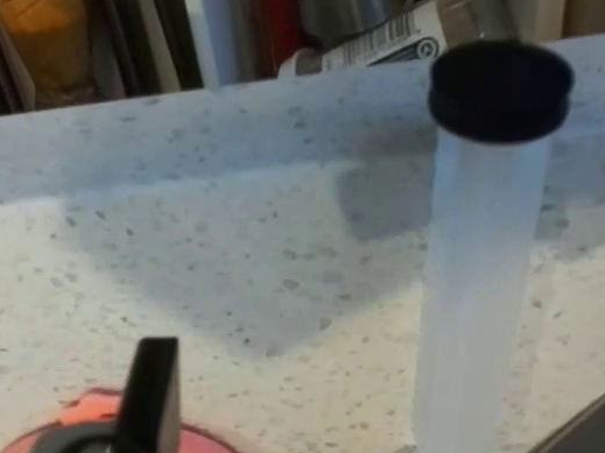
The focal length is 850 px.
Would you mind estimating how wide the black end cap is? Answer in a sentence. The black end cap is roughly 26 mm across.
